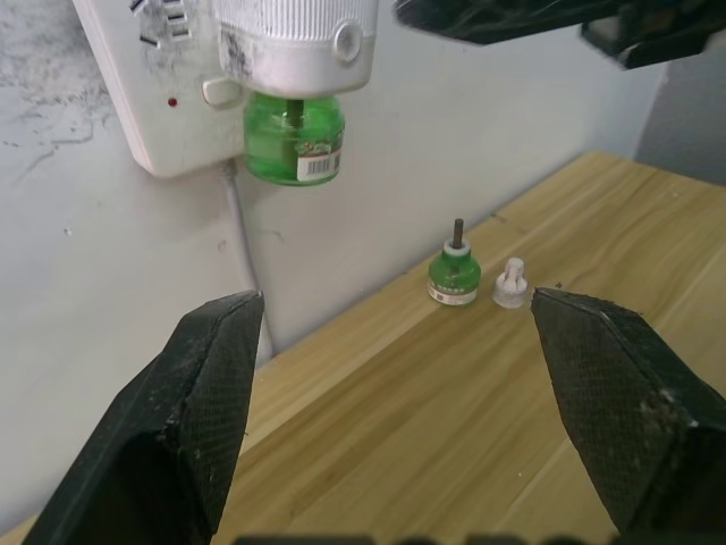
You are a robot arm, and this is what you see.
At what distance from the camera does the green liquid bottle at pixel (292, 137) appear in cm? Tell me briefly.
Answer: The camera sees the green liquid bottle at pixel (292, 137) at a depth of 17.9 cm.
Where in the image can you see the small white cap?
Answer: (512, 283)
